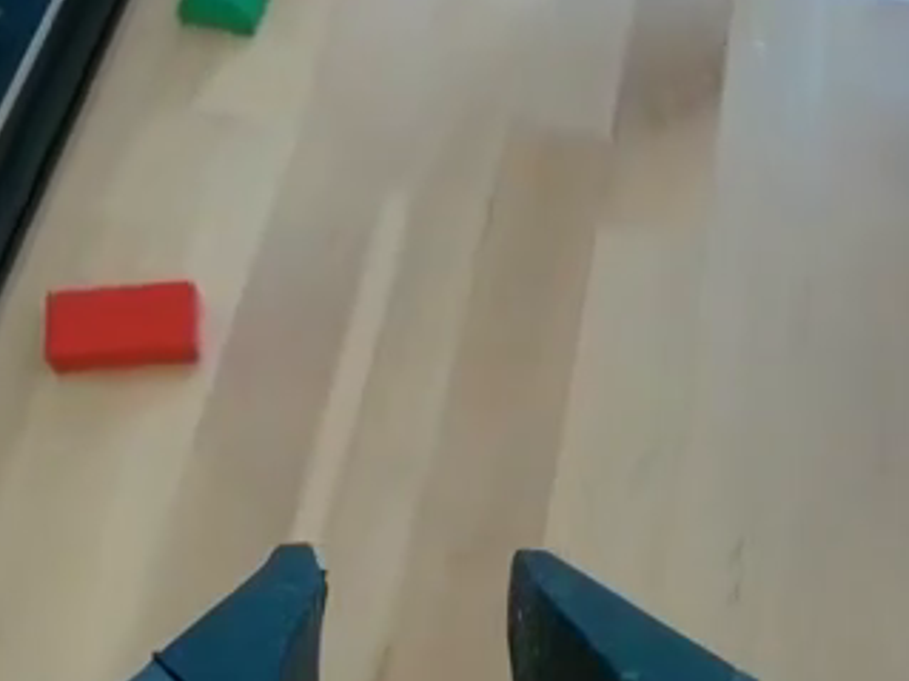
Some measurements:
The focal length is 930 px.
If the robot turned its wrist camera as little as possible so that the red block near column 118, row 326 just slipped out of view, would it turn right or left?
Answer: Right.
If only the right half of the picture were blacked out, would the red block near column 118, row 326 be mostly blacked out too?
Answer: No.
